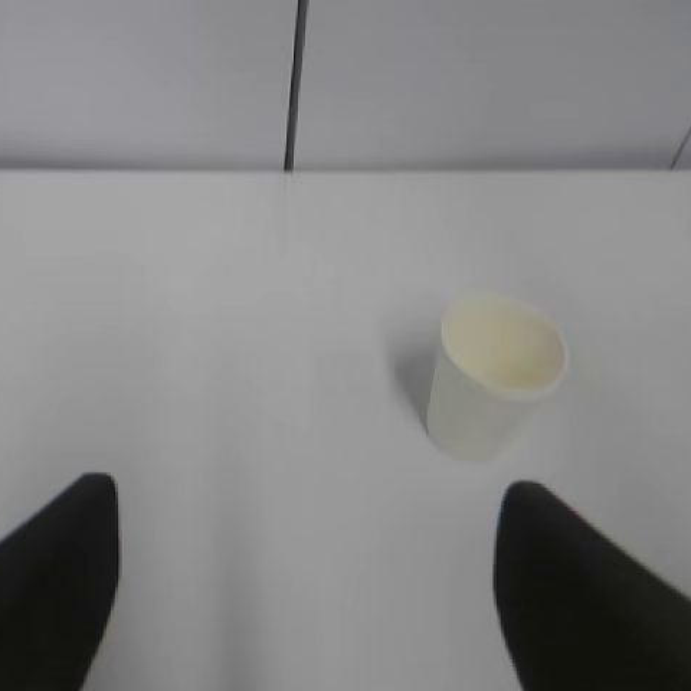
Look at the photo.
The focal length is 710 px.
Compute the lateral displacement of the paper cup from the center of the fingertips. 118mm to the right
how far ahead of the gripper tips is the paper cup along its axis around 298mm
